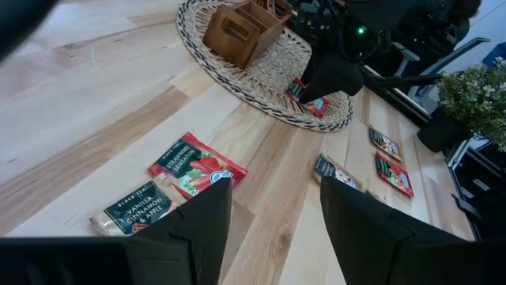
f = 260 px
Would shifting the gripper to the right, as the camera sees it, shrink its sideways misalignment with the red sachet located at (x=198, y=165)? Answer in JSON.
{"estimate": "no"}
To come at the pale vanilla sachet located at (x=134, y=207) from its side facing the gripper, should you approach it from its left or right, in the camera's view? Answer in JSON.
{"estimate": "right"}
